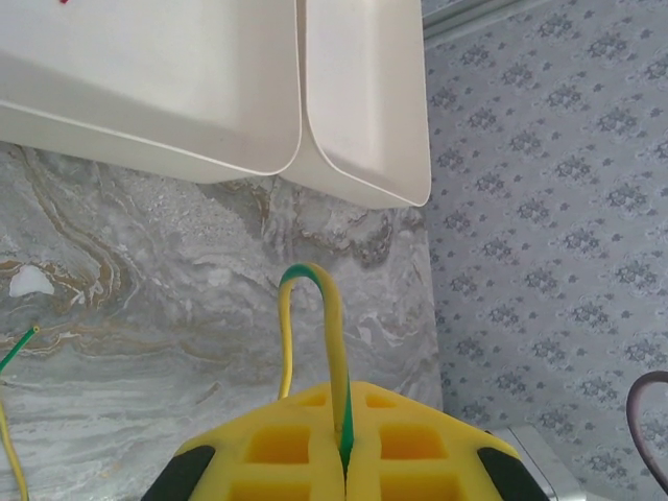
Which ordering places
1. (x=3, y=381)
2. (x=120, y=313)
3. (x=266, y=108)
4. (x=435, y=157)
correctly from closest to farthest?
1. (x=3, y=381)
2. (x=120, y=313)
3. (x=266, y=108)
4. (x=435, y=157)

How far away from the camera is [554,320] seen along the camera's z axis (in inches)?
26.03

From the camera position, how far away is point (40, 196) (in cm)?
23.9

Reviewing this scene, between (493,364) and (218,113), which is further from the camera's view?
(493,364)

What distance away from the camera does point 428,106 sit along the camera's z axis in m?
0.78

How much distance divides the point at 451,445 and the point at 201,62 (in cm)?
36.1

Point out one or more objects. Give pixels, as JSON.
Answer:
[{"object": "yellow-green cable", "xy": [335, 334]}]

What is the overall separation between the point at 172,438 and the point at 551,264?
1.990 feet

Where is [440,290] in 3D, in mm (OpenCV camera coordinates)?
(191, 74, 769)

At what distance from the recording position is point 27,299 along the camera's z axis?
9.03 inches

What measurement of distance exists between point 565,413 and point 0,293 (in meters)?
0.74

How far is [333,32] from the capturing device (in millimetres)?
516

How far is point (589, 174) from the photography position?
63.1 cm

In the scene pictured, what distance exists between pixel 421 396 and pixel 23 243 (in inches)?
21.71

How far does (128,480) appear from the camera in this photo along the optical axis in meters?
0.27

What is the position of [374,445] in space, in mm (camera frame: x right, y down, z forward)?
(6, 31, 65)

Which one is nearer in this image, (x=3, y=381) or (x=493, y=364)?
(x=3, y=381)

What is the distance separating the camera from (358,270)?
0.52 m
